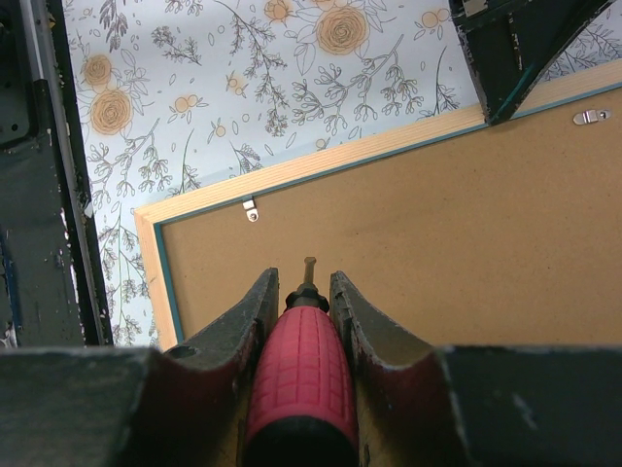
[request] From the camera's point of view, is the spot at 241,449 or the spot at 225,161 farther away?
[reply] My answer is the spot at 225,161.
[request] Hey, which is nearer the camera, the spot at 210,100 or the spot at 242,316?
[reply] Pretty sure it's the spot at 242,316.
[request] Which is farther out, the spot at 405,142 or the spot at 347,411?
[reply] The spot at 405,142 is farther.
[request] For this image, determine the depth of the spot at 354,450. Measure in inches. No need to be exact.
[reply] Estimated at 3 in.
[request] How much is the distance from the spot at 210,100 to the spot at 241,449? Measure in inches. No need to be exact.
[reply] Around 11 in.
